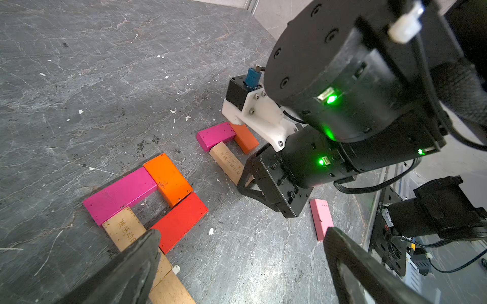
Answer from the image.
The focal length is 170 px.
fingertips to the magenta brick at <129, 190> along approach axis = 8 centimeters
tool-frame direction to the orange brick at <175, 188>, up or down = down
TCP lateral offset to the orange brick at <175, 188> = left: 8 centimeters
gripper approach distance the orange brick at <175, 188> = 10 centimeters
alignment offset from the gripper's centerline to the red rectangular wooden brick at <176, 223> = left: 7 centimeters, then down: 6 centimeters
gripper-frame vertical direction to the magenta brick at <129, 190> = down
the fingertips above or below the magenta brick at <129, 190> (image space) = below
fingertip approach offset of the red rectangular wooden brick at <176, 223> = 7 centimeters
